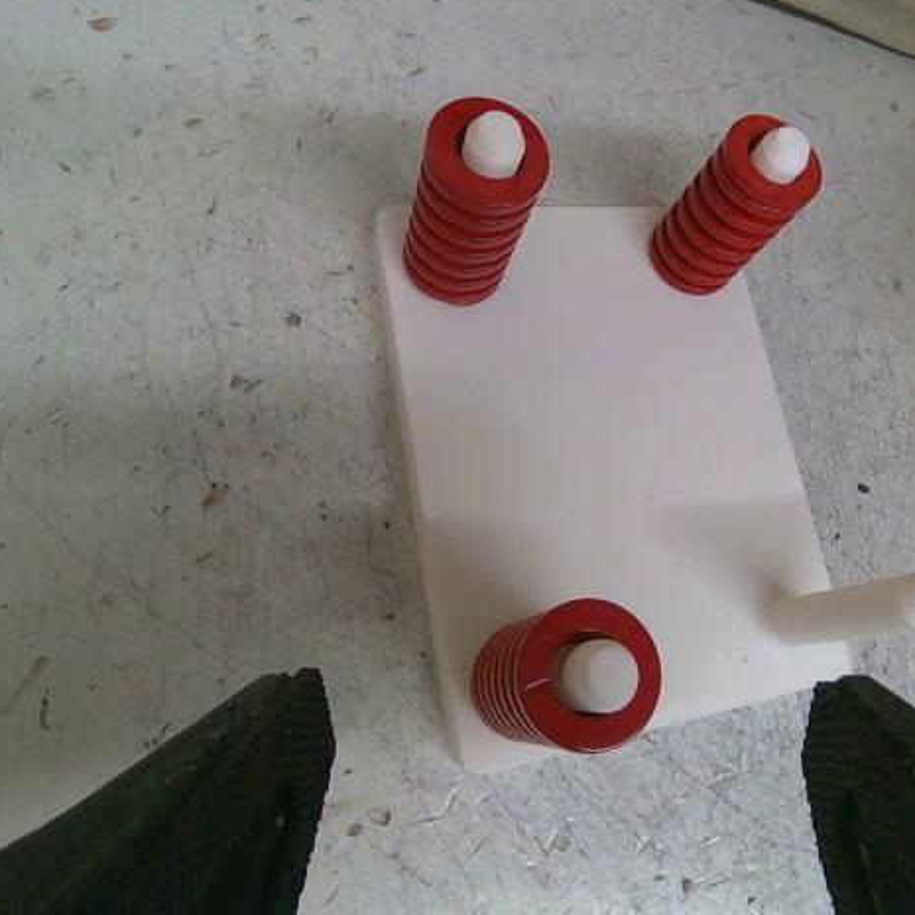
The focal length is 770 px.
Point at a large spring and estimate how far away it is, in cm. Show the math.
Pixel: (487, 156)
Opposite edges: (417, 190), (529, 213)
Size in the image = √((529 - 417)² + (213 - 190)²) = 114 px
True size ≈ 2.8 cm
Depth = focal length · true size / size in the image = 770 · 2.8 / 114 = 18.9 cm
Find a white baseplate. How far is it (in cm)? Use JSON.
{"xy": [595, 427], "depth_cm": 22.6}
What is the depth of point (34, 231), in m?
0.204
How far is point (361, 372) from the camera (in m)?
0.221
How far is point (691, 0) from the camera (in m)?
0.310
